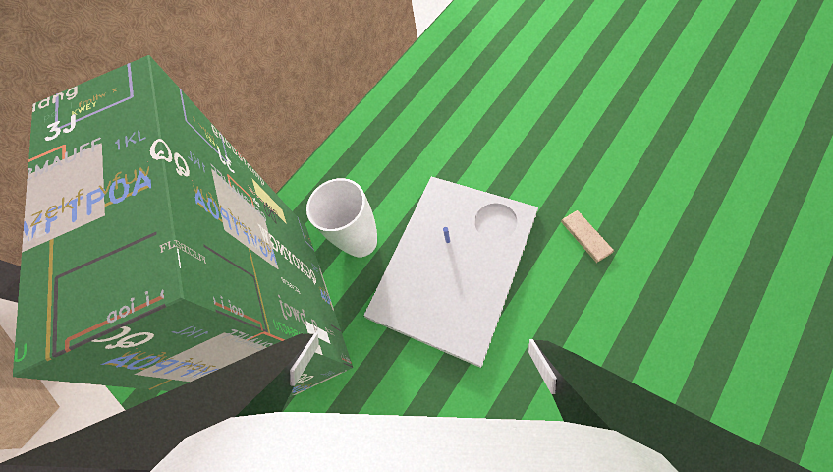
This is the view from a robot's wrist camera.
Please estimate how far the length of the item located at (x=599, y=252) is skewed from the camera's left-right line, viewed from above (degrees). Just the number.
61
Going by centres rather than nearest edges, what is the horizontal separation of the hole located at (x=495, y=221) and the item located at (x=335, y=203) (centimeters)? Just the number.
14.3
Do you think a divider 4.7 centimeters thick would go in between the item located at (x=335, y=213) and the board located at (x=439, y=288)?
No.
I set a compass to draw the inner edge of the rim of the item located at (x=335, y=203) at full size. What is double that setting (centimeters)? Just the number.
5.0
